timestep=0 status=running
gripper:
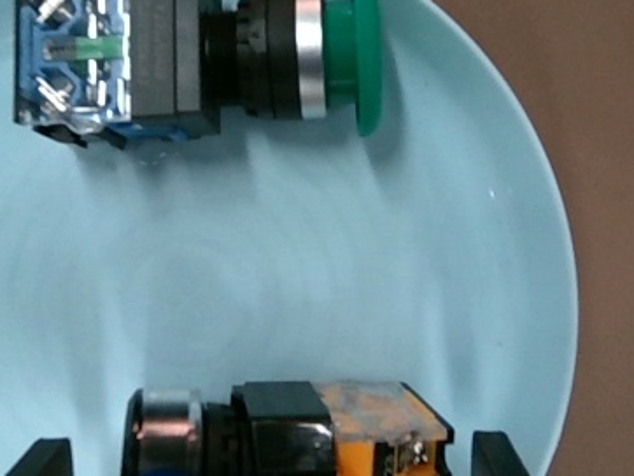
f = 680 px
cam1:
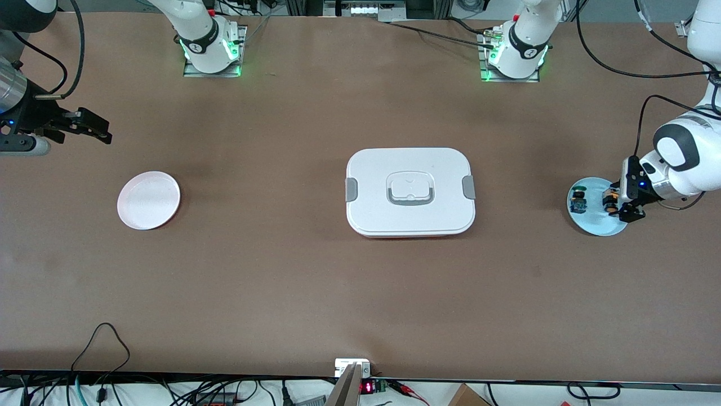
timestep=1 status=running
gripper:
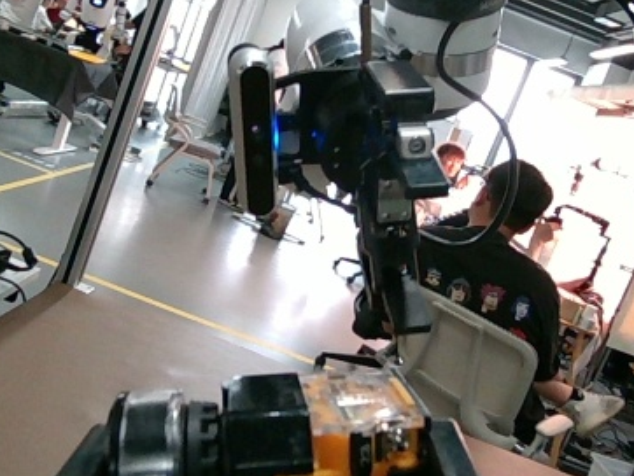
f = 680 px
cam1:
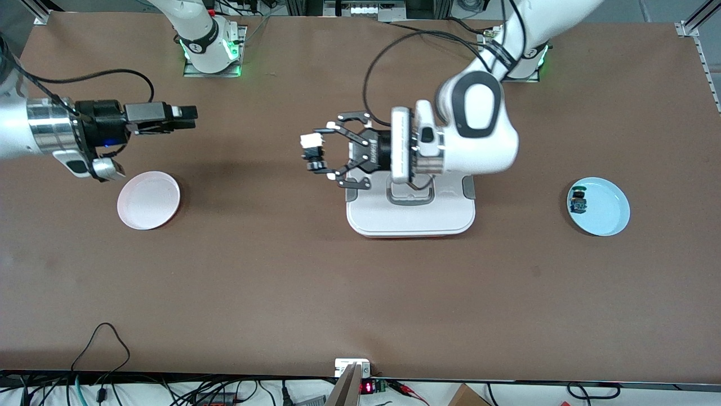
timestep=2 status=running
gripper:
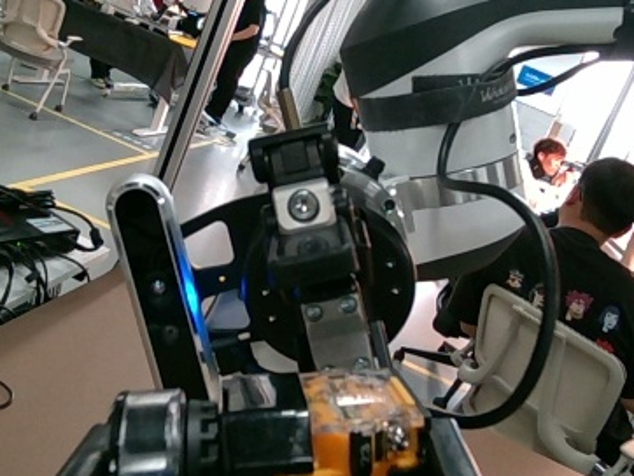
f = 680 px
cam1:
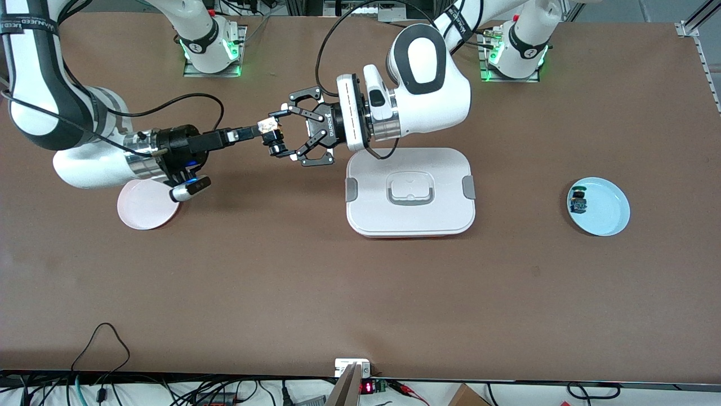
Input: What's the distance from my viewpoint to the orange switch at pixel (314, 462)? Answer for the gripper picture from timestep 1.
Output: About 14.1 centimeters
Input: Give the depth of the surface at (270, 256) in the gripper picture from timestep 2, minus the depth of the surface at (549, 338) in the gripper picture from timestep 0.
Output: 11.6 centimeters
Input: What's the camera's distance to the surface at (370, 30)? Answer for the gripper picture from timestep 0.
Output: About 14.2 centimeters
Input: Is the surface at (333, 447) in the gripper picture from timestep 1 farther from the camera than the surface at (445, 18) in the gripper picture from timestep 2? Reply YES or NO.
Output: NO
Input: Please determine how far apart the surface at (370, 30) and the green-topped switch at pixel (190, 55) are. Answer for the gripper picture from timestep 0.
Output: About 3.9 centimeters
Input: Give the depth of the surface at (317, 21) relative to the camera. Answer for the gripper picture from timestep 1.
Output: About 53.3 centimeters
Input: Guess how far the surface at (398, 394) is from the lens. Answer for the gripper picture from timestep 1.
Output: About 15.7 centimeters
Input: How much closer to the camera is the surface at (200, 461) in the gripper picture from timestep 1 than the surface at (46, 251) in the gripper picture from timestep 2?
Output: 103.3 centimeters
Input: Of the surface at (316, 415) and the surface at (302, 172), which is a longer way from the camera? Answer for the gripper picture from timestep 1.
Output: The surface at (302, 172)
